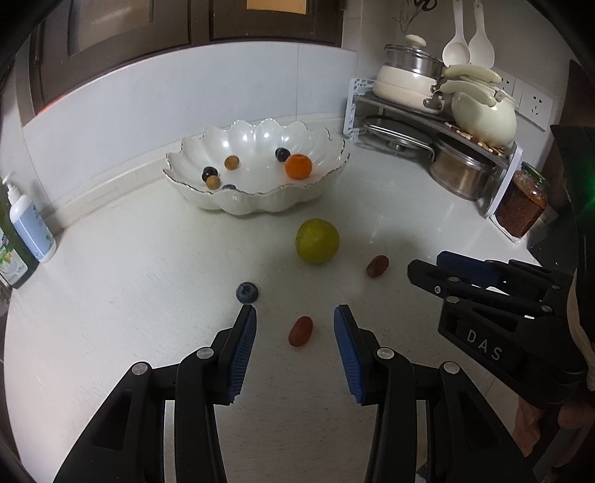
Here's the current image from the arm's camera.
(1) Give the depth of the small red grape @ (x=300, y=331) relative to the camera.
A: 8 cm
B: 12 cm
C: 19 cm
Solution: C
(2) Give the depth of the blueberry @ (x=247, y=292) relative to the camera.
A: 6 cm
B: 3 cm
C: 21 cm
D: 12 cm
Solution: C
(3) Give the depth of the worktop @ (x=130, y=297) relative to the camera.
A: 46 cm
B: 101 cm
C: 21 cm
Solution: C
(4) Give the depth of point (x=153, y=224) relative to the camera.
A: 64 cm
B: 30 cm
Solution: B
